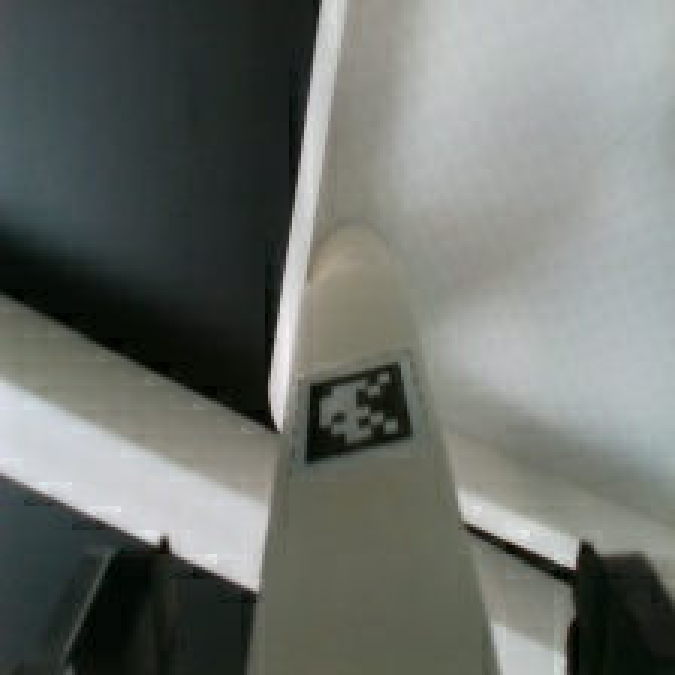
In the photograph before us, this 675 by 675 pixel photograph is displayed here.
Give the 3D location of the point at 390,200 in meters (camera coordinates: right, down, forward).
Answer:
(0.017, -0.026, 0.169)

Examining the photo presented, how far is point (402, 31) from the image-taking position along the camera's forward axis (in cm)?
15.7

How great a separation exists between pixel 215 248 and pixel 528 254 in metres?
0.114

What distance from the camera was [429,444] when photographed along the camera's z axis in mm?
86

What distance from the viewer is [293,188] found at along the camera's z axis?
0.554 ft

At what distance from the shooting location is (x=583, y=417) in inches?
7.41

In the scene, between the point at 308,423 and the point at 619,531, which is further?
the point at 619,531

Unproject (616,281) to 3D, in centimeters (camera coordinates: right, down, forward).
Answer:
(10.1, -1.1, 17.7)

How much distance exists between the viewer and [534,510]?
173 millimetres

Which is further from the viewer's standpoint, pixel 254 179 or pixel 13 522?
pixel 13 522

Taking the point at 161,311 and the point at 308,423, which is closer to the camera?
the point at 308,423

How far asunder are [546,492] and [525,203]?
0.210 feet

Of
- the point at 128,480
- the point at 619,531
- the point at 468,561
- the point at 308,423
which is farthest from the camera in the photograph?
the point at 619,531

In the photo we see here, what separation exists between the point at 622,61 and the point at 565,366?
0.208ft

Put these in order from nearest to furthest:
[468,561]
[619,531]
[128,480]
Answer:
1. [468,561]
2. [128,480]
3. [619,531]

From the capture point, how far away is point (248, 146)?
0.543 feet

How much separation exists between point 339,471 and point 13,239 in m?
0.148

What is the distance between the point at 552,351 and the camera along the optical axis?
7.17 inches

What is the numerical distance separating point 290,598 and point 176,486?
0.347ft

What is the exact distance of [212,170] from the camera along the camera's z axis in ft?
0.549

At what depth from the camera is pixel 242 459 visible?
0.570ft

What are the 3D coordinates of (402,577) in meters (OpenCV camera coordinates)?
(0.009, 0.020, 0.069)

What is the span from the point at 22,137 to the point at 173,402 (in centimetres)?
7.2
